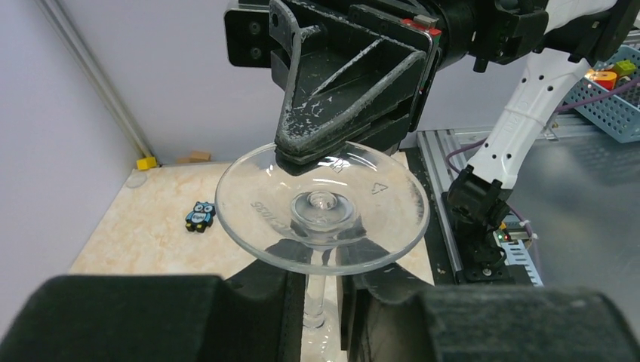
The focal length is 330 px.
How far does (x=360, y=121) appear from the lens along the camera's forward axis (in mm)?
137

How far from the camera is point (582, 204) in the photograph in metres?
0.630

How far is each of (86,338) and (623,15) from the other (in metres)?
0.530

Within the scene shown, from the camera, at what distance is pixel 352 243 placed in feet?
0.313

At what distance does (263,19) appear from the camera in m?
0.223

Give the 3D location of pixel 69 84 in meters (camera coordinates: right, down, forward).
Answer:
(-0.535, -0.202, 0.675)

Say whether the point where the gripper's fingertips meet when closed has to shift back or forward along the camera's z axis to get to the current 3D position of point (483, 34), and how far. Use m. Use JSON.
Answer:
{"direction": "forward", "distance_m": 0.103}

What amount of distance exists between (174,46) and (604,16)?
0.726m

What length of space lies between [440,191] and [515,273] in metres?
0.211

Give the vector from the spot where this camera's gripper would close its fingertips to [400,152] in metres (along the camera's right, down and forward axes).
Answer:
(0.182, -0.088, 0.644)

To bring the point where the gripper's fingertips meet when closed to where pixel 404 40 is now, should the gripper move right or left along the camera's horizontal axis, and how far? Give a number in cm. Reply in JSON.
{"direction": "right", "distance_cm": 3.8}

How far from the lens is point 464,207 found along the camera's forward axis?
0.517 meters

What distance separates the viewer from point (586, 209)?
61.9 cm

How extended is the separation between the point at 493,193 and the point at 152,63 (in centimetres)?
73.2

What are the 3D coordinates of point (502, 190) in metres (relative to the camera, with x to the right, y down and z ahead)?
(0.262, 0.014, 0.481)

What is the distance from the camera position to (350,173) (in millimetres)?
122

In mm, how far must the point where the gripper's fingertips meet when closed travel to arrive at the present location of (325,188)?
36

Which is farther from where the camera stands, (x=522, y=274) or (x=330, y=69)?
(x=522, y=274)

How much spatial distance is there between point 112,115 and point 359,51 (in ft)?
2.710

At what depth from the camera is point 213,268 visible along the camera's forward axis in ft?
2.013

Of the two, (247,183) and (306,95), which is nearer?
(247,183)

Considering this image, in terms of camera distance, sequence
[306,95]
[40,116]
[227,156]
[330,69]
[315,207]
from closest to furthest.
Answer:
[315,207]
[306,95]
[330,69]
[40,116]
[227,156]

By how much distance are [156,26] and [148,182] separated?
369 mm

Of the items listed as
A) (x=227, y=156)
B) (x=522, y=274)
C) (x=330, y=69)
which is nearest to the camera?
(x=330, y=69)

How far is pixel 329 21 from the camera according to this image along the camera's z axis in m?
0.173

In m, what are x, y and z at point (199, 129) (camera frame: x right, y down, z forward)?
(-0.327, -0.134, 0.845)

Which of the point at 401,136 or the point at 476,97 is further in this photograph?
the point at 476,97
